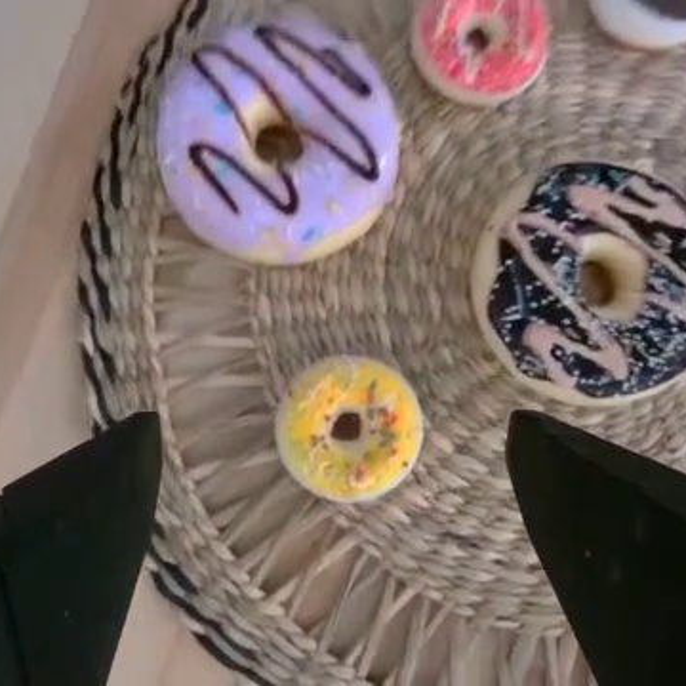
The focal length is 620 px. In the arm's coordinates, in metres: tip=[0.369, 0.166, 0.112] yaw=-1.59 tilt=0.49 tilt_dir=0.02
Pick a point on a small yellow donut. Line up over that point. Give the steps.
Small yellow donut: pixel (347, 429)
Where the gripper would land: (328, 433)
Offset right in the picture ≈ 0.007 m
Offset up in the picture ≈ 0.001 m
Picture right, in the arm's axes = (cos(yaw), sin(yaw)) = (cos(-1.59), sin(-1.59)) = (-0.019, -1.000)
Picture up, in the arm's axes = (-sin(yaw), cos(yaw)) = (1.000, -0.019)
Move = offset right × picture right + offset up × picture up = 0.007 × (-0.019, -1.000) + 0.001 × (1.000, -0.019) = (0.001, -0.007) m
New position = tip + move = (0.369, 0.166) + (0.001, -0.007) = (0.370, 0.159) m
Distance to move = √(0.001² + (-0.007)²) = 0.007 m
Lined up before moving (within 0.02 m)? 0.007 < 0.02, so yes
